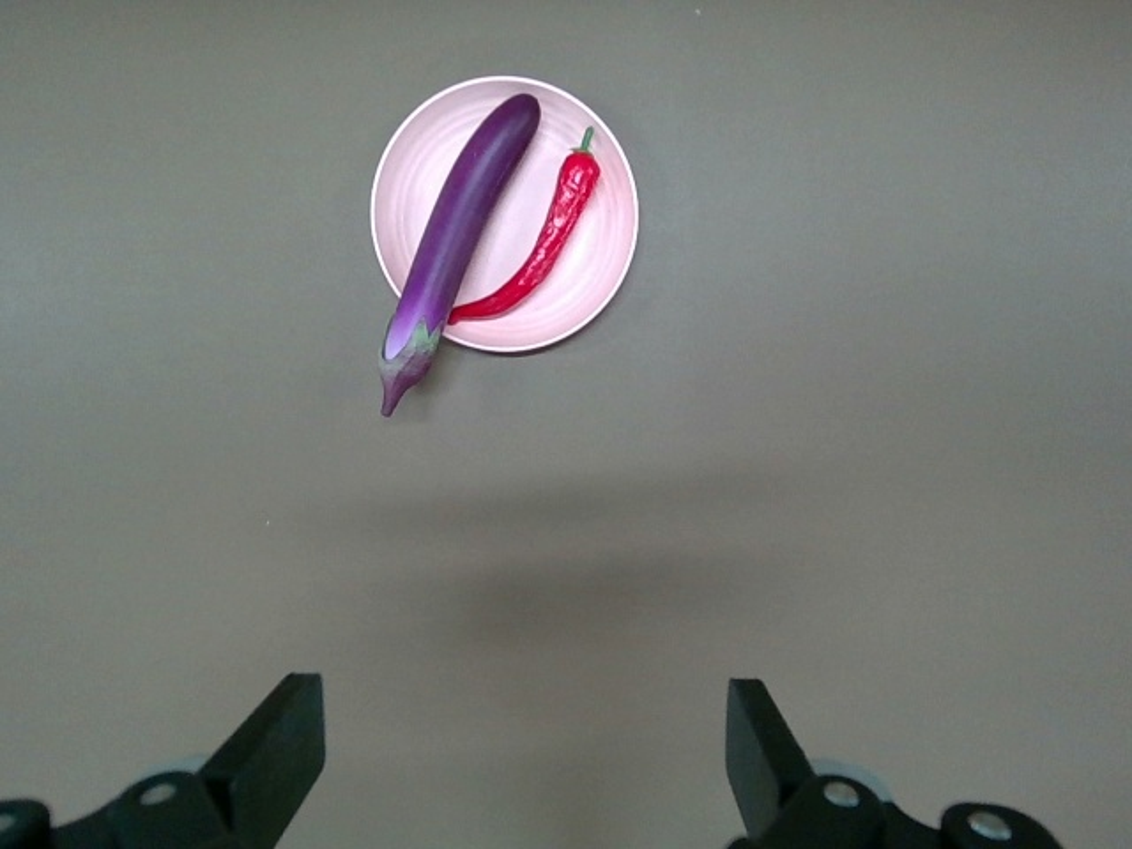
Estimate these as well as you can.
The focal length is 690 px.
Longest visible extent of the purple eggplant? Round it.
0.23 m

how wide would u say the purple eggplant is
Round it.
0.04 m

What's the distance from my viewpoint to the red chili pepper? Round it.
0.50 m

